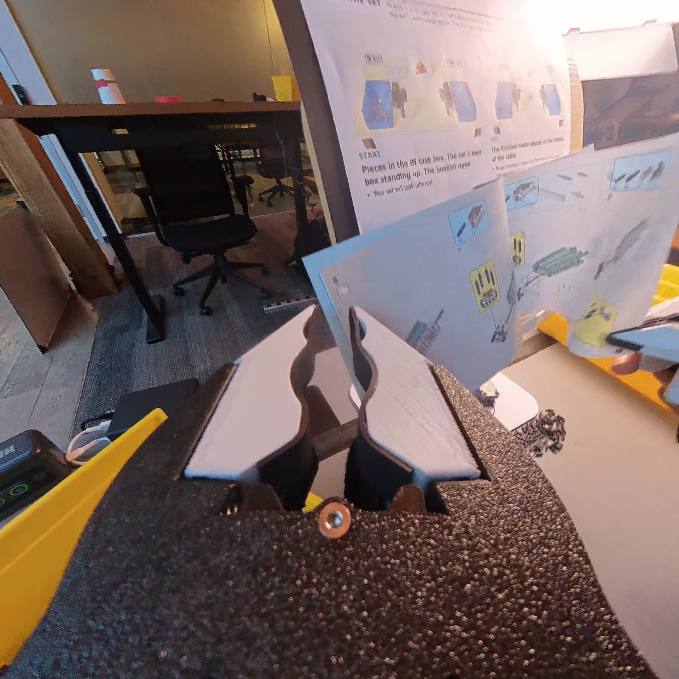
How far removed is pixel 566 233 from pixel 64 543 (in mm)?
441

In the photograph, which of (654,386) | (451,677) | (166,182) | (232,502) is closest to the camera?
(451,677)

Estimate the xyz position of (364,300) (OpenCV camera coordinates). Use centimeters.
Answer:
(1.3, -2.1, 15.0)

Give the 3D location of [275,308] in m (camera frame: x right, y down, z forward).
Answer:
(-0.405, -0.194, 1.807)

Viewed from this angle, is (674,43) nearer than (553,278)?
No

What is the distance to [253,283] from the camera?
1.878 m

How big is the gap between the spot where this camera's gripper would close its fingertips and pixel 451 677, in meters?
0.130

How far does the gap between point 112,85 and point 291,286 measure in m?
1.262

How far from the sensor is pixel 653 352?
16.3 cm

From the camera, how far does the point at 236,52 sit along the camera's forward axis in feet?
8.635

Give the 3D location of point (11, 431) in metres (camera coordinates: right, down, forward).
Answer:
(-1.333, 0.374, 1.158)

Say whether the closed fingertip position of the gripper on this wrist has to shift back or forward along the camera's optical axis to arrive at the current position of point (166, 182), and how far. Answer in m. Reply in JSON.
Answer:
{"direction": "forward", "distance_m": 1.550}

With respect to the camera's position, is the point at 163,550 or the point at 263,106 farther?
the point at 263,106

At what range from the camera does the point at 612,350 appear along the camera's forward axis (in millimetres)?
182

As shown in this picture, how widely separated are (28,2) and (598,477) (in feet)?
12.842

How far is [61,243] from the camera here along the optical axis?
68.37 inches

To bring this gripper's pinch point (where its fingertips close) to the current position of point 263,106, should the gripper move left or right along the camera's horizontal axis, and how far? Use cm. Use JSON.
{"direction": "left", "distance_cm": 31.1}

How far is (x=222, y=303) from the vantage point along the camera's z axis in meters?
1.910

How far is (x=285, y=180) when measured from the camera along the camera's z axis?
409.4 cm

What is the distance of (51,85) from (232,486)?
3.697 meters

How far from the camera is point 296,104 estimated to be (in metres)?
1.232

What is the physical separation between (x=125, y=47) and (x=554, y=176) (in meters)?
3.618

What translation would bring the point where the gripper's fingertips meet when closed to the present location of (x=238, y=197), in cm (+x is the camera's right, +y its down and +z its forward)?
(-66.6, -92.5, 173.2)

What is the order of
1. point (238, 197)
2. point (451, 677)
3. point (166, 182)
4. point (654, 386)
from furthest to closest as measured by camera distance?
point (238, 197) → point (166, 182) → point (654, 386) → point (451, 677)

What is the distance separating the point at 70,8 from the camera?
209.7cm

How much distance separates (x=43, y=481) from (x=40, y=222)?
2.122 m

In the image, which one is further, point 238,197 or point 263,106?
point 238,197
